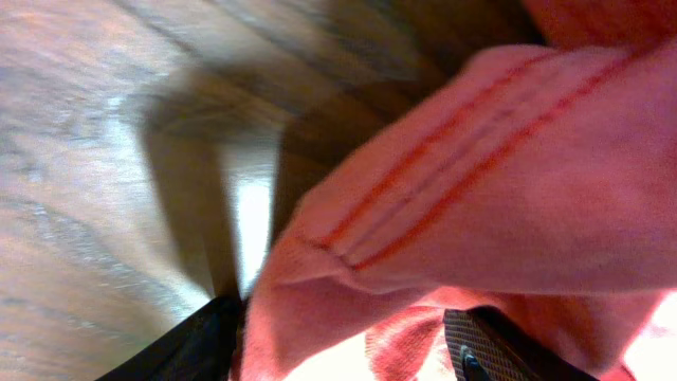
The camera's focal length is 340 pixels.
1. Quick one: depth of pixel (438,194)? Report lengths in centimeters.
about 6.3 cm
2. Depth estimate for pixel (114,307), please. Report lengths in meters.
about 0.090 m
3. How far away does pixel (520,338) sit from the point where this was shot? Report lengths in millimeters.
about 67 mm
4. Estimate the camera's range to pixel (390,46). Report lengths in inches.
about 2.6 in
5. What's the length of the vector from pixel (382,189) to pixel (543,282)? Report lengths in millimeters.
about 34 mm
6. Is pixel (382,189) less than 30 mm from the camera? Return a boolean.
false
